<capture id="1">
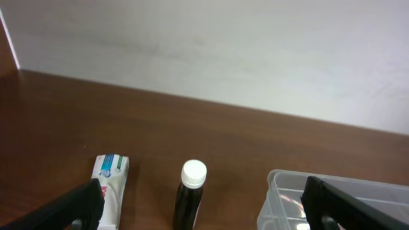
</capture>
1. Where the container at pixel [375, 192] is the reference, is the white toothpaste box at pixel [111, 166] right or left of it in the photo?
Left
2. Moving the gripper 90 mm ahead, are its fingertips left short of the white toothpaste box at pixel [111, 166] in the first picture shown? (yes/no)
Yes
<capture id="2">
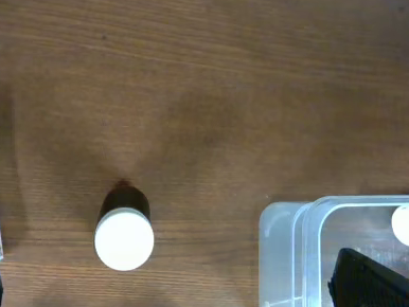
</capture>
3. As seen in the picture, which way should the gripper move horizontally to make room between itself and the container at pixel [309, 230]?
Left
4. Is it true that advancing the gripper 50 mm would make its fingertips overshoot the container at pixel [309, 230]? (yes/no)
No
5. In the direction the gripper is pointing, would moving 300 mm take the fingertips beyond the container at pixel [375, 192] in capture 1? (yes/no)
Yes
